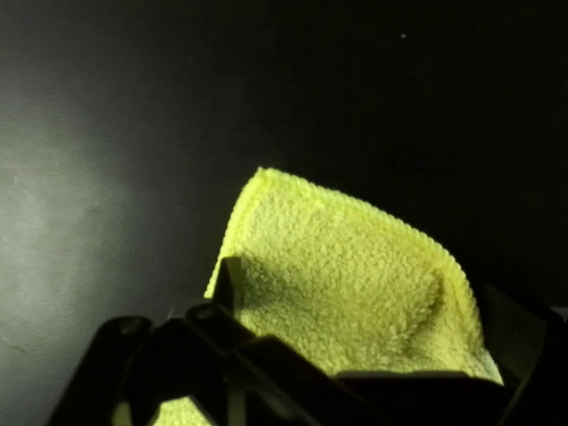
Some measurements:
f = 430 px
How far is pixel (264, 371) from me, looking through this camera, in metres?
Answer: Roughly 0.087 m from the viewpoint.
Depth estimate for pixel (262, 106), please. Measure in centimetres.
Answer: Looks like 15.4 cm.
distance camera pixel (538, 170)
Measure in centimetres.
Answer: Somewhere near 15.3 cm.
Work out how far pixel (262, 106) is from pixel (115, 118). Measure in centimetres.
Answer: Close to 5.4 cm.
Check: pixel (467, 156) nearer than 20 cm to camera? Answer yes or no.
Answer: Yes
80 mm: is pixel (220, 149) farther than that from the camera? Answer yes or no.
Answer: Yes
